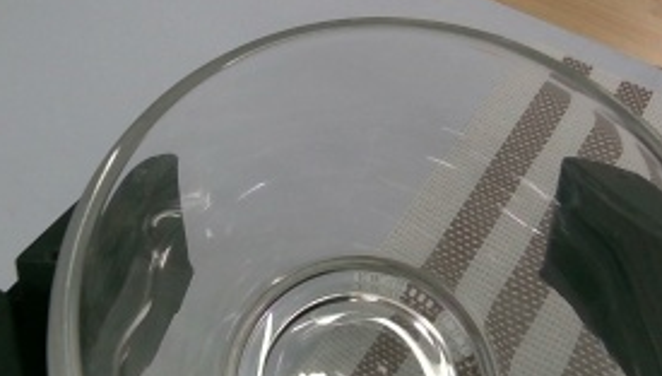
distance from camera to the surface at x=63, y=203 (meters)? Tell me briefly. About 0.168 meters.
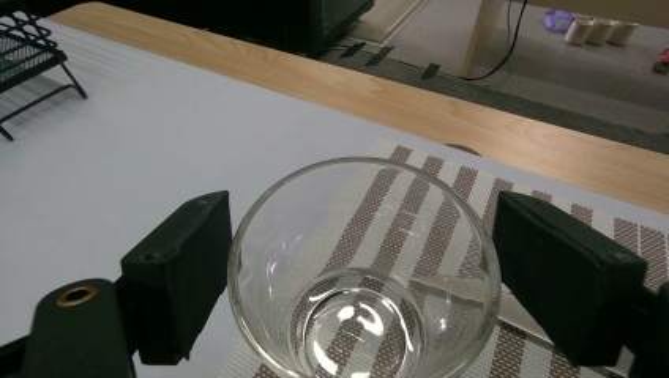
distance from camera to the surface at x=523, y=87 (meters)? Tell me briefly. About 1.379 meters.
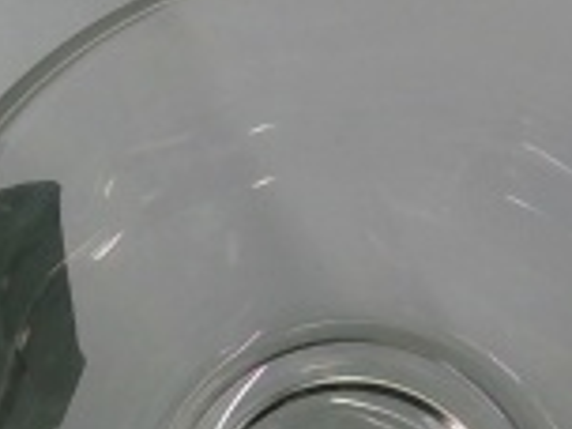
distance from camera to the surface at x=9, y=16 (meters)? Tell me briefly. About 0.199 meters.
